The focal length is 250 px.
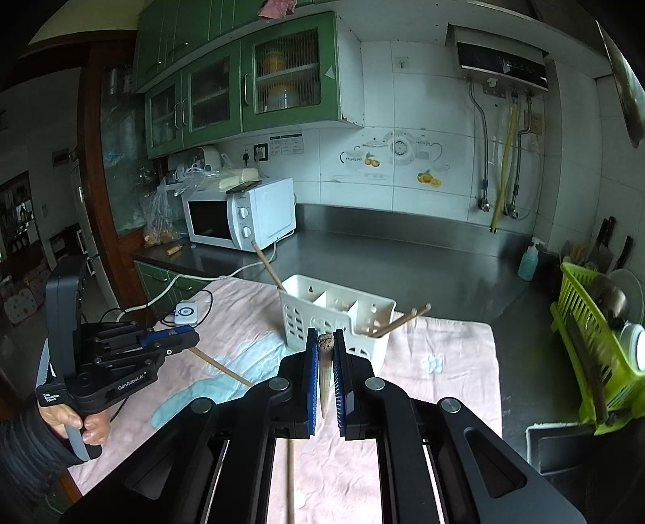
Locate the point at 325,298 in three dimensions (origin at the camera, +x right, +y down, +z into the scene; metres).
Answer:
(0.006, 0.044, 0.445)

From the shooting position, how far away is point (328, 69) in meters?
0.56

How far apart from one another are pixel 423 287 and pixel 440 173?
0.50 metres

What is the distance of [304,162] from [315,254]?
468mm

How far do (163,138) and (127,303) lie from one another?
3.109 ft

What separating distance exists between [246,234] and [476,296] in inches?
32.17

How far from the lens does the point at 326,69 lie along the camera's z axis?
555 millimetres

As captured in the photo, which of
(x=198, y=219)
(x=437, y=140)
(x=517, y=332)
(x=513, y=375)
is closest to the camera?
(x=513, y=375)

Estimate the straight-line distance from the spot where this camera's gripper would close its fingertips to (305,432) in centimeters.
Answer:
6.4

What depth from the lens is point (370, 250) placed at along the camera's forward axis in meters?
0.95

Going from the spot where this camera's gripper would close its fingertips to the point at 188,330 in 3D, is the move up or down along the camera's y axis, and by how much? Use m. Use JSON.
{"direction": "down", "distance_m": 0.021}

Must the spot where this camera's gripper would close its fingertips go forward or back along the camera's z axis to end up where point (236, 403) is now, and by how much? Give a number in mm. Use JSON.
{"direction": "back", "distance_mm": 60}

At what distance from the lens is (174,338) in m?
0.21

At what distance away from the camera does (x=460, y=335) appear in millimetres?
484

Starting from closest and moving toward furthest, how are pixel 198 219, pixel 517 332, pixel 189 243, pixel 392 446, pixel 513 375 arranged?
pixel 392 446 < pixel 513 375 < pixel 517 332 < pixel 198 219 < pixel 189 243

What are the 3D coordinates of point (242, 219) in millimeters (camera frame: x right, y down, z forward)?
(-293, -203, 874)

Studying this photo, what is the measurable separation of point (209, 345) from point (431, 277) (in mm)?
669

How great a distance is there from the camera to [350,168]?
1001 millimetres

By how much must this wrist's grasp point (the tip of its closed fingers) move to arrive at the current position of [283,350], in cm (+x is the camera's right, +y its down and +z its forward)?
(-8.0, 11.9, 35.8)

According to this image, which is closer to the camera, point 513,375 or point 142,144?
point 513,375

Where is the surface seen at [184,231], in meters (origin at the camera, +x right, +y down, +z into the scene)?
(-0.746, -0.229, 1.184)

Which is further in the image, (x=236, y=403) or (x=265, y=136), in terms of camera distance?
(x=265, y=136)

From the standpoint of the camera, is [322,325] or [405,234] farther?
[405,234]

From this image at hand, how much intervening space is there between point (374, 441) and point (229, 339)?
0.36 m

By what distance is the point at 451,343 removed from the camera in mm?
468

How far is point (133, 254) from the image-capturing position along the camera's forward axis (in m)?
1.08

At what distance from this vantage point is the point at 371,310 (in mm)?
404
